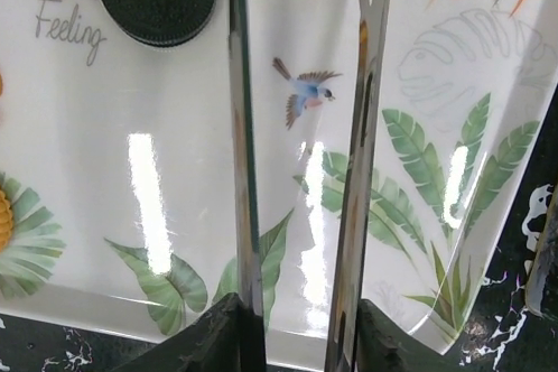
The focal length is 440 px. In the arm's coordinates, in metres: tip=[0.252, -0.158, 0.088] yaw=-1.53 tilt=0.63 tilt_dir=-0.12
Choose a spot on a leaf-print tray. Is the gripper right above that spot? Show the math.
Leaf-print tray: pixel (108, 147)
Going straight down, the gripper lands at: (286, 253)
Gap right in the image ~ -0.081 m
Gap up in the image ~ 0.051 m
Image right, in the arm's axes = (cos(yaw), sin(yaw)) = (cos(-1.53), sin(-1.53)) = (0.041, -0.999)
Image up, in the arm's axes = (-sin(yaw), cos(yaw)) = (0.999, 0.041)
Move = gap right * image right + gap up * image up = -0.081 * (0.041, -0.999) + 0.051 * (0.999, 0.041) = (0.048, 0.083) m
New position = tip + move = (0.252, -0.158) + (0.048, 0.083) = (0.300, -0.075) m
Distance to move = sqrt(0.048**2 + 0.083**2) = 0.096 m
Lined up (within 0.02 m)? 0.096 >= 0.02, so no
